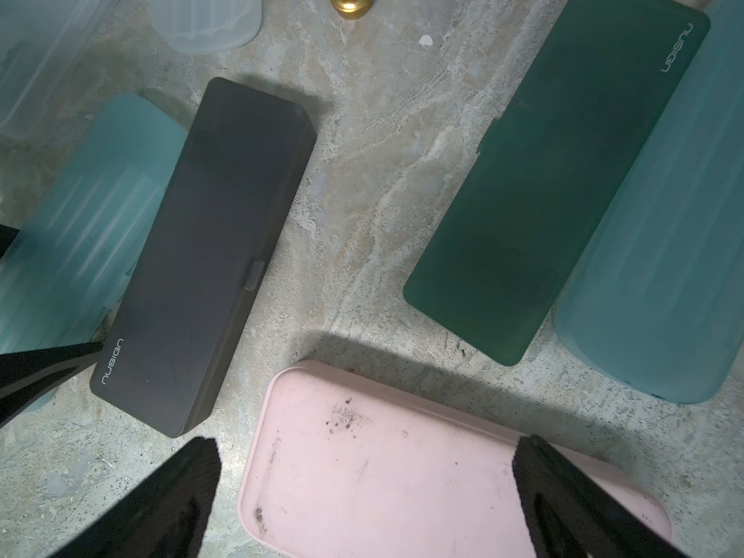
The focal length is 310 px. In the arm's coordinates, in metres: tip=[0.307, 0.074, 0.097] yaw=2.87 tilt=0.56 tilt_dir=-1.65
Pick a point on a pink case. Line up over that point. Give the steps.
Pink case: at (379, 473)
Spot straight below the gripper: (373, 392)
Offset right in the picture ≈ 0.003 m
Offset up in the picture ≈ -0.037 m
Picture right, in the arm's axes = (cos(yaw), sin(yaw)) = (cos(2.87), sin(2.87)) = (-0.963, 0.268)
Picture up, in the arm's axes = (-sin(yaw), cos(yaw)) = (-0.268, -0.963)
Move = offset right * picture right + offset up * picture up = 0.003 * (-0.963, 0.268) + (-0.037) * (-0.268, -0.963) = (0.007, 0.036) m
New position = tip + move = (0.307, 0.074) + (0.007, 0.036) = (0.314, 0.110) m
Distance to move = sqrt(0.007^2 + 0.036^2) = 0.037 m
Already lined up (within 0.02 m)? 0.037 >= 0.02, so no
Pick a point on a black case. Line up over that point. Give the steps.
Black case: at (171, 342)
Spot straight below the gripper: (373, 392)
Offset right in the picture ≈ -0.119 m
Offset up in the picture ≈ 0.021 m
Picture right, in the arm's axes = (cos(yaw), sin(yaw)) = (cos(2.87), sin(2.87)) = (-0.963, 0.268)
Picture up, in the arm's axes = (-sin(yaw), cos(yaw)) = (-0.268, -0.963)
Move = offset right * picture right + offset up * picture up = -0.119 * (-0.963, 0.268) + 0.021 * (-0.268, -0.963) = (0.109, -0.052) m
New position = tip + move = (0.307, 0.074) + (0.109, -0.052) = (0.416, 0.022) m
Distance to move = sqrt(0.109^2 + (-0.052)^2) = 0.121 m
Already lined up (within 0.02 m)? 0.121 >= 0.02, so no
